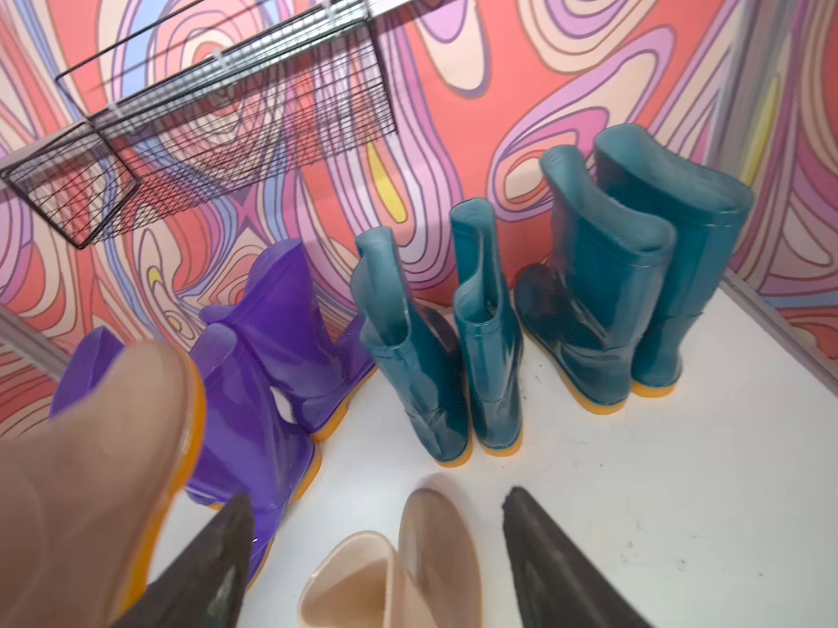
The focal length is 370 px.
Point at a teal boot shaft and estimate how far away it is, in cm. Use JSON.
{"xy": [488, 325], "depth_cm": 28.0}
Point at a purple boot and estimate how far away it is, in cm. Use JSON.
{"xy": [318, 370], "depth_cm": 51.1}
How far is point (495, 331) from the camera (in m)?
0.29
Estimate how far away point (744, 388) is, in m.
0.43
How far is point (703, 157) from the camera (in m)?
0.53
